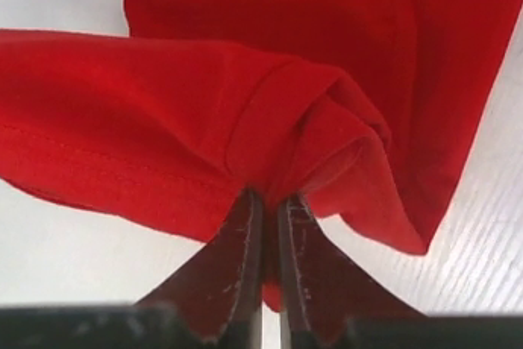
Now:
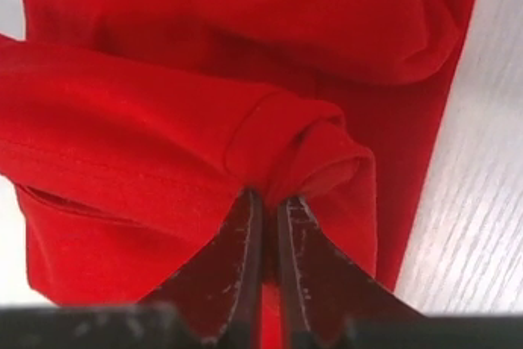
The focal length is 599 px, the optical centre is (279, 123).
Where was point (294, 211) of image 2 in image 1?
on the gripper
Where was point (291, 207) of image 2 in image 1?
on the gripper
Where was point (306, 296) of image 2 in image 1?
on the gripper
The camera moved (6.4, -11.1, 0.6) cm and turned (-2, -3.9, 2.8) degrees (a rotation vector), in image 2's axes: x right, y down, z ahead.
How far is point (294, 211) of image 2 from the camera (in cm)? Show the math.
In image 1: it moves with the camera, so can't triangulate
Depth by eye ≈ 12.4 cm
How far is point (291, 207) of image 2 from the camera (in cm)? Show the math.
In image 1: it moves with the camera, so can't triangulate
Depth by eye ≈ 12.8 cm
